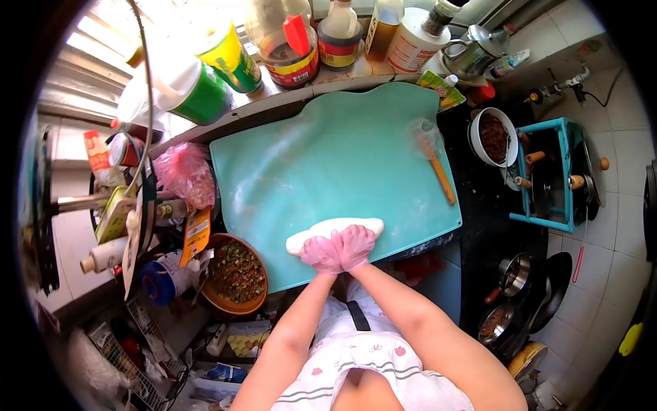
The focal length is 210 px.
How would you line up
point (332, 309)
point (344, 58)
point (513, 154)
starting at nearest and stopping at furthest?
point (344, 58)
point (513, 154)
point (332, 309)

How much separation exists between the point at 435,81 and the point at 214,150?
2.006 ft

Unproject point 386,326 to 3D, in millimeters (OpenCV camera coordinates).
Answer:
(109, 272, 447)

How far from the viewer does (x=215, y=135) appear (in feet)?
1.585

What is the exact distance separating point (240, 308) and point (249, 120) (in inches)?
21.28

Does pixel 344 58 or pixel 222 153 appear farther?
pixel 222 153

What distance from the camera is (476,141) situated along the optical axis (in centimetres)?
46.1

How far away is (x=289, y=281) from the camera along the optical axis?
1.919 ft

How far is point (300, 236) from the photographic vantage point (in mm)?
527

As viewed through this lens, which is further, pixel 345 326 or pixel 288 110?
pixel 288 110

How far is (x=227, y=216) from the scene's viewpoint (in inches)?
21.48

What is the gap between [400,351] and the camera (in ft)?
0.822

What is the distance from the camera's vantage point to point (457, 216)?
0.608 metres

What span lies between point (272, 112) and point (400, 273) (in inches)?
47.93

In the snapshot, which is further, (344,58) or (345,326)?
(345,326)

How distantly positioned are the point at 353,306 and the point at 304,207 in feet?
1.014

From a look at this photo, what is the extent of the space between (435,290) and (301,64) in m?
1.000

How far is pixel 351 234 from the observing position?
1.621 feet

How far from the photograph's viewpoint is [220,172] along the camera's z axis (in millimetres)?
524

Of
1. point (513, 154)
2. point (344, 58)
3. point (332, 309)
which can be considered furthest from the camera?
point (332, 309)

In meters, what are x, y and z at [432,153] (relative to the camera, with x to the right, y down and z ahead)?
(0.266, -0.174, 0.555)

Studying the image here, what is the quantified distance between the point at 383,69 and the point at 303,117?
0.239 metres

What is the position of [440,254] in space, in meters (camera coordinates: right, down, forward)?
(0.450, 0.182, 0.861)
